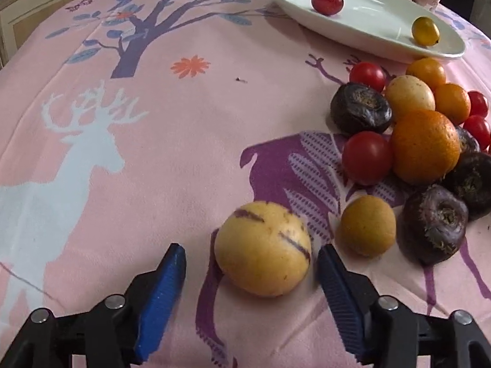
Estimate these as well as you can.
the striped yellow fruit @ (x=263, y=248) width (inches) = 1.5
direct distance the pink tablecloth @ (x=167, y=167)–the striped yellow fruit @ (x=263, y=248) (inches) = 3.3
